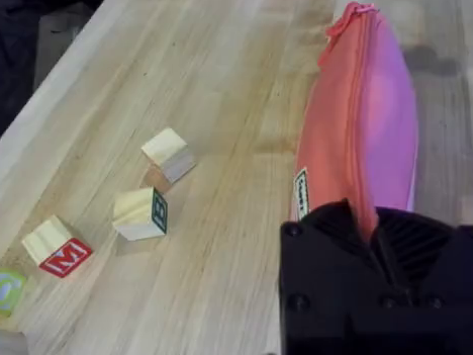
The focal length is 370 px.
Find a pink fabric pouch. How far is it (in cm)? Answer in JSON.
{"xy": [356, 152], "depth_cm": 19.4}
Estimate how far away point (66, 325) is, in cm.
26.5
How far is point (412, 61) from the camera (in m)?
0.364
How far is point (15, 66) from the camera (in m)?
1.890
